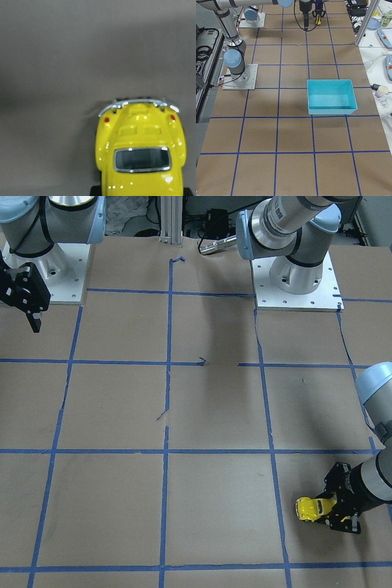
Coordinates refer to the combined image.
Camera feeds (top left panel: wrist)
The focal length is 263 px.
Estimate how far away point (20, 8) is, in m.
0.12
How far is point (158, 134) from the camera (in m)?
0.13
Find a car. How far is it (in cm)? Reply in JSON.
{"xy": [141, 170], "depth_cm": 12.8}
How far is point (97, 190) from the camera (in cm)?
15.1
